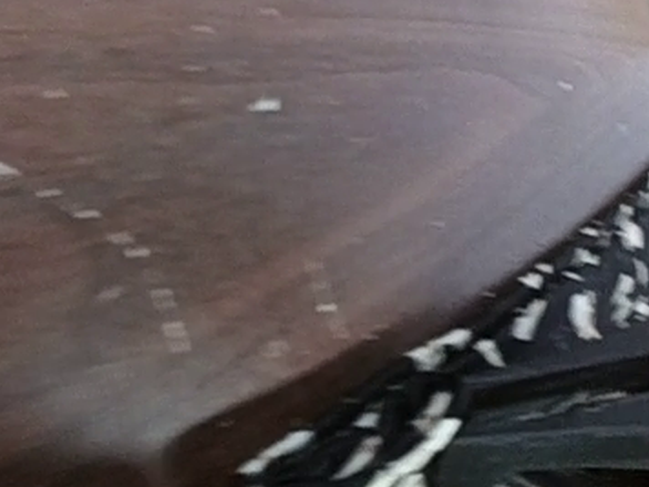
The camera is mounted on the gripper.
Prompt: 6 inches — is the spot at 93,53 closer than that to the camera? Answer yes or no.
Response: Yes

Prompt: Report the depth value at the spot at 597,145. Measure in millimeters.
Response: 251 millimeters

